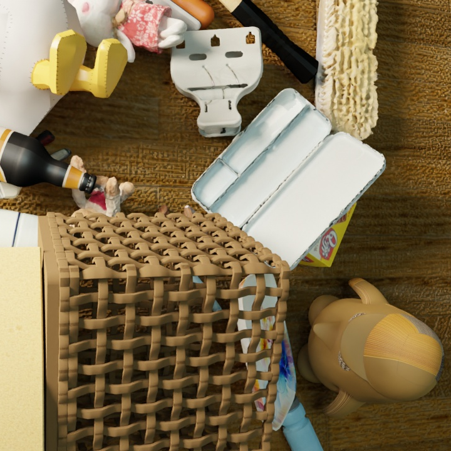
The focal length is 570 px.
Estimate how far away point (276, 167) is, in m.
0.74
